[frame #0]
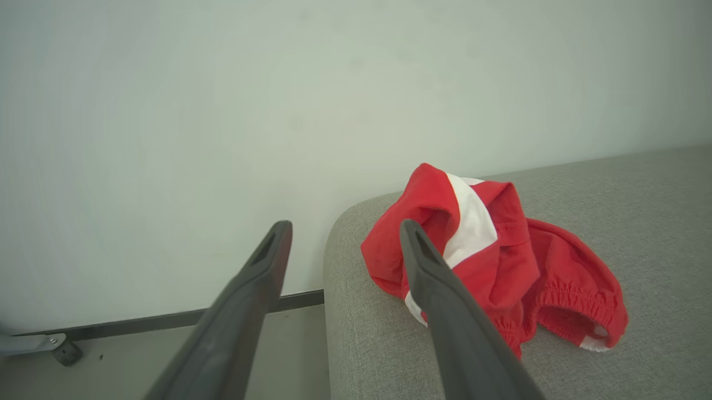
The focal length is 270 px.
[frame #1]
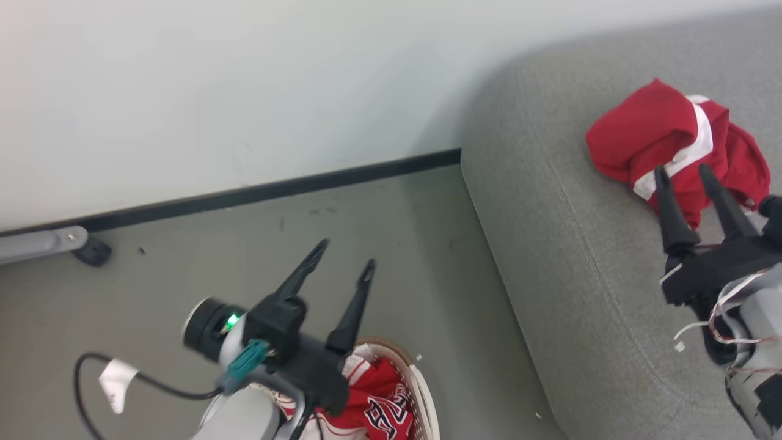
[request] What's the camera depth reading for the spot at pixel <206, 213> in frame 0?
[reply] around 20.2 in
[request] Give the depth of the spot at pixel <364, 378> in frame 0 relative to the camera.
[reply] around 9.2 in
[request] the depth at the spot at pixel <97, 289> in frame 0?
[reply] around 23.3 in
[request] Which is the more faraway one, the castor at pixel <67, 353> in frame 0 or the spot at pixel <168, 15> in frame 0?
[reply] the castor at pixel <67, 353> in frame 0
